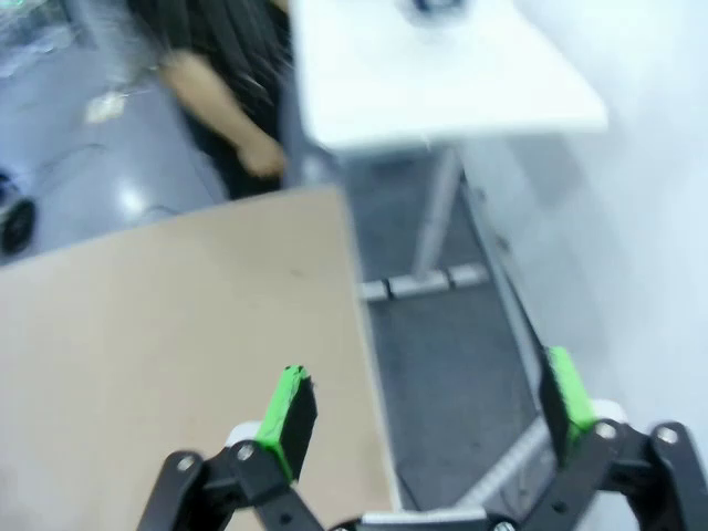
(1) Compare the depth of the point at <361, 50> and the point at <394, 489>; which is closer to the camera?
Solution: point at <394, 489>
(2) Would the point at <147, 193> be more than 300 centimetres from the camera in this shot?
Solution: No
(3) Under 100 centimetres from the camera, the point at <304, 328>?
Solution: Yes
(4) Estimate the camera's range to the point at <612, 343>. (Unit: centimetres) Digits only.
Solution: 82.8
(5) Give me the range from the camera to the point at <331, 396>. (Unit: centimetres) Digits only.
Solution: 43.3
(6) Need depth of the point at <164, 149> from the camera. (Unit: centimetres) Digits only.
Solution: 205.6
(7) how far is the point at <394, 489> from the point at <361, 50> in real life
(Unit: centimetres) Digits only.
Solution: 76.3
